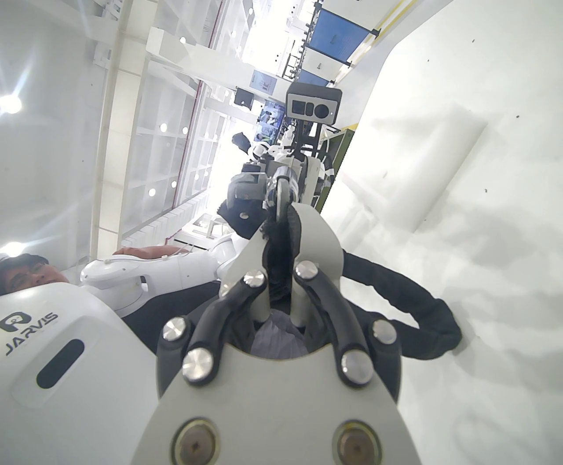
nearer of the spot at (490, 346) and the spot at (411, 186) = spot at (490, 346)
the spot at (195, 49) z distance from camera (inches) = 145.9
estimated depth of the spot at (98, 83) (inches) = 123.6
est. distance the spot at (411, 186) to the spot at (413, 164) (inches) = 1.1
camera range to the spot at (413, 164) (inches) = 10.3
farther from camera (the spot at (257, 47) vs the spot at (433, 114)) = spot at (257, 47)
